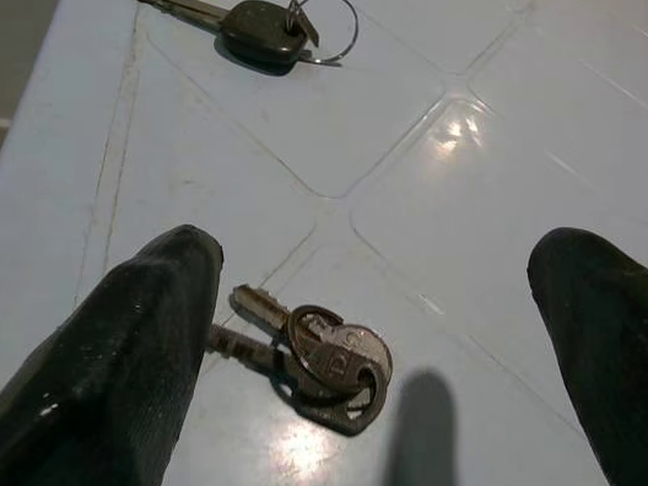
Is the camera closer to pixel (560, 142) than to pixel (90, 271)?
No
Need depth of pixel (449, 167) from the camera.
0.194 metres
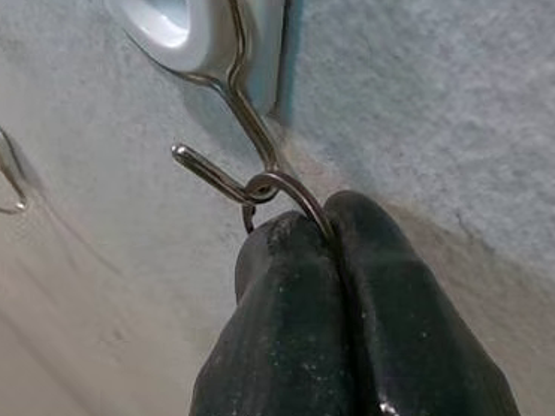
Is the camera closer to pixel (464, 282) than to pixel (335, 382)?
No
Need depth of pixel (319, 282) from the camera.
0.080 metres
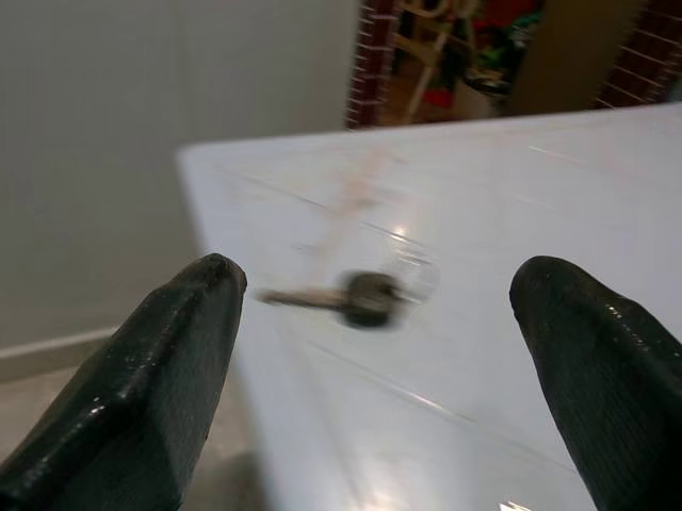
Is the camera closer to pixel (652, 411) than to the dark-headed key at (362, 298)?
Yes
Need depth of pixel (339, 118) from the camera.
0.887 metres
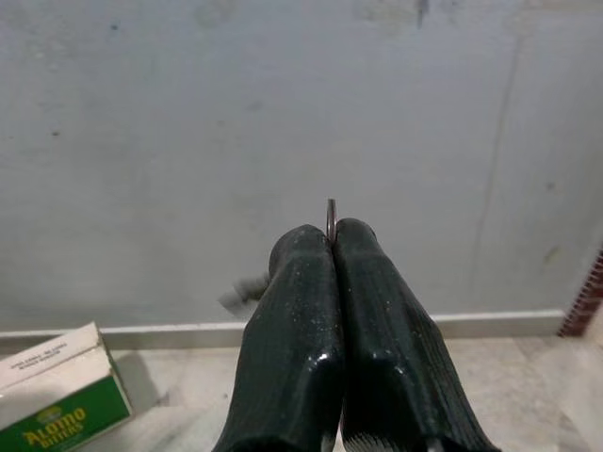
Is the camera closer to pixel (484, 353) than to pixel (164, 167)?
No
Need depth of pixel (513, 151) from the camera.
0.800 metres
